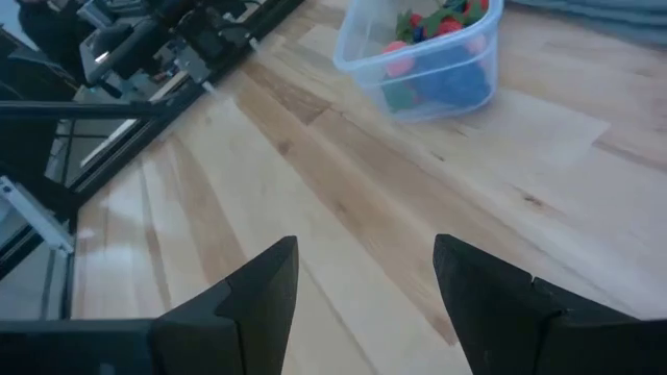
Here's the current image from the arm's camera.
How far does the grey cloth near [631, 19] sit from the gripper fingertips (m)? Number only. 0.286
